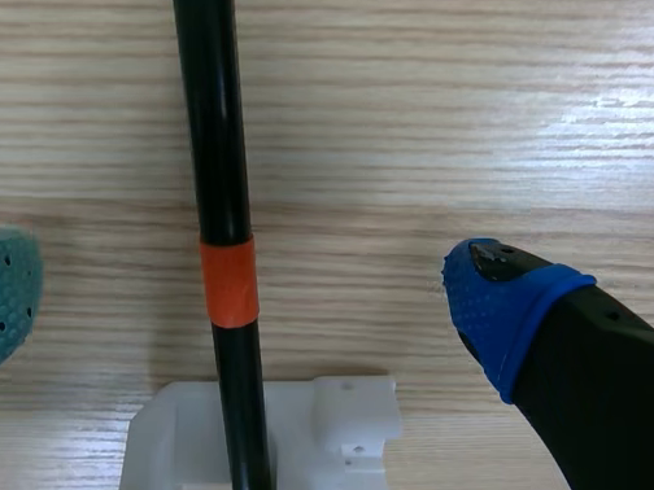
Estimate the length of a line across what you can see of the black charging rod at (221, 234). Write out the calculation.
Actual span ≈ 1.2 cm
Endpoints: (199, 237), (251, 232)
Span in the image = √((251 - 199)² + (237 - 232)²) = 52 px
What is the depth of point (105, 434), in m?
0.187
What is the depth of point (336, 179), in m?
0.140
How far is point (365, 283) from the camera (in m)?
0.158
